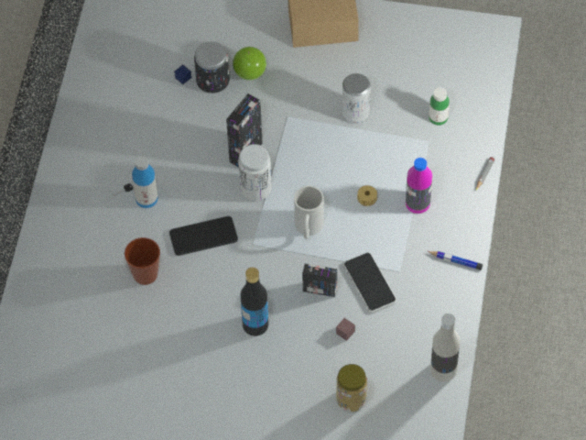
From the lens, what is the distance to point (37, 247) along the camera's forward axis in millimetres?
4920

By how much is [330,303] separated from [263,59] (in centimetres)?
66.8

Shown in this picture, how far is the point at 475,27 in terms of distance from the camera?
17.177 feet

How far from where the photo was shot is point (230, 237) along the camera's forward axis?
4916 mm

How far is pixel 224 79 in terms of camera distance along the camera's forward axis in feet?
16.769

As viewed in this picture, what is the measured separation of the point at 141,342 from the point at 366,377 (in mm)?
532

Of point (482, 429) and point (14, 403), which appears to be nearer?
point (14, 403)

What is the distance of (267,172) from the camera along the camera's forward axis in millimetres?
4897

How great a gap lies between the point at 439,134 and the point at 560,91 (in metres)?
0.911

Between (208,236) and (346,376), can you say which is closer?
(346,376)

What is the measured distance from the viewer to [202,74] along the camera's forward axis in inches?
199.99

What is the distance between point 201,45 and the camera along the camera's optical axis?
16.673ft

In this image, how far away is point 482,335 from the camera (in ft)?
17.961

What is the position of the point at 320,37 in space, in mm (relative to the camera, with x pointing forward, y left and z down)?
(5187, -66, -447)

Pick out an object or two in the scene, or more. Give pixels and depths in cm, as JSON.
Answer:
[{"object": "marker", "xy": [457, 259], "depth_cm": 486.6}, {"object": "jar", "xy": [255, 172], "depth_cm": 487.2}]

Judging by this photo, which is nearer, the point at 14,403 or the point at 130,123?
the point at 14,403

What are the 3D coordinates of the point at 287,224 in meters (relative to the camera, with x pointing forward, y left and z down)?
(4.941, 0.014, 0.010)

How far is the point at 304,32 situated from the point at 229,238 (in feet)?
1.923
